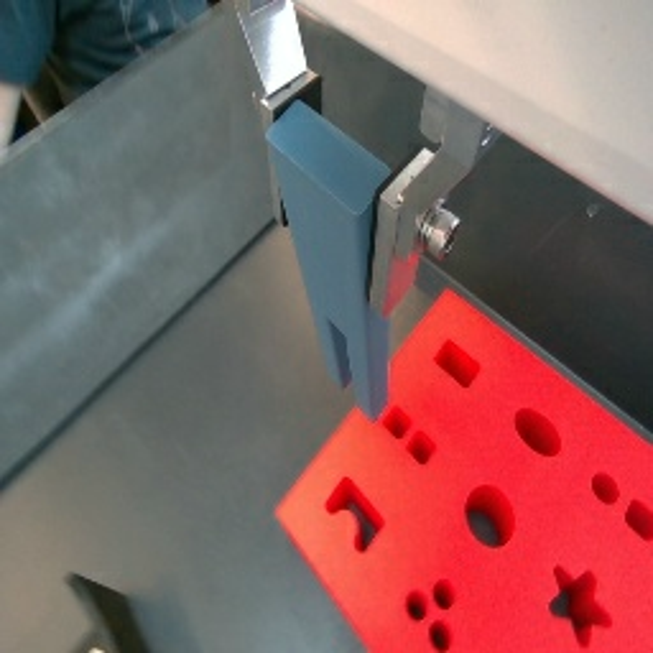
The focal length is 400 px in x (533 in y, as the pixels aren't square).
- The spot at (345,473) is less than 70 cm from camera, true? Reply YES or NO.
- YES
